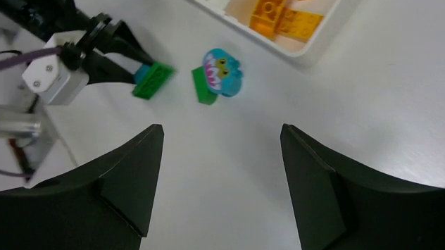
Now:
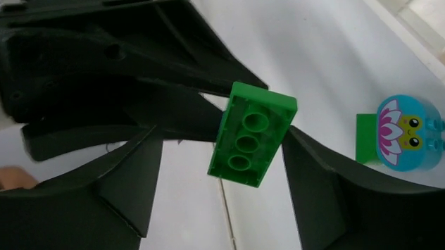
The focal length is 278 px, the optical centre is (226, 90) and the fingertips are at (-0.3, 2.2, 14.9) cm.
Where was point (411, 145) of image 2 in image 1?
[224, 74]
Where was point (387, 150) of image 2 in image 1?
[213, 83]
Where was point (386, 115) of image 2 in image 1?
[208, 63]
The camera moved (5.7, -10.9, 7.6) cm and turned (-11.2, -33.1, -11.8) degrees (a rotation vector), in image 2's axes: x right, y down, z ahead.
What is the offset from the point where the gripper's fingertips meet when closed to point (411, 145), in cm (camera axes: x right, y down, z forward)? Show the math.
Same point in image 1: (224, 74)
Lens distortion: small
Without the rotation = (224, 74) rotated by (11.2, 33.1, 11.8) degrees = (418, 28)
Parallax in y = 28 − 145 = -117 px
Pixels from centre = 28 − 90 = -62 px
Depth = (focal length × move down − pixels from centre × move ahead) / parallax = (278 × (-10.9) − (-62) × 7.6) / (-117) = (-3030.2 − (-471.2)) / (-117) = -2559 / (-117) = 21.9 cm
Right of the camera ≈ 14.8 cm
Down from the camera ≈ 4.4 cm
Offset = (right, down, depth) − fingertips = (14.8, 4.4, 21.9) − (-0.3, 2.2, 14.9) = (15.1, 2.2, 7.0) cm
Between the fingers? no
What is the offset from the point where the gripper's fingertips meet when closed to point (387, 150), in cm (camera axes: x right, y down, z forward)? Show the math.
Same point in image 1: (213, 83)
Lens distortion: small
Without the rotation = (213, 83) rotated by (11.2, 33.1, 11.8) degrees = (399, 37)
Parallax in y = 37 − 150 = -113 px
Pixels from centre = 37 − 90 = -53 px
Depth = (focal length × move down − pixels from centre × move ahead) / parallax = (278 × (-10.9) − (-53) × 7.6) / (-113) = (-3030.2 − (-402.8)) / (-113) = -2627.4 / (-113) = 23.3 cm
Right of the camera = (x − centre x) × depth / focal length = (387 − 226) × 23.3 / 278 = 13.5 cm
Down from the camera = (y − centre y) × depth / focal length = (150 − 90) × 23.3 / 278 = 5.0 cm
Offset = (right, down, depth) − fingertips = (13.5, 5.0, 23.3) − (-0.3, 2.2, 14.9) = (13.8, 2.8, 8.4) cm
Between the fingers? no
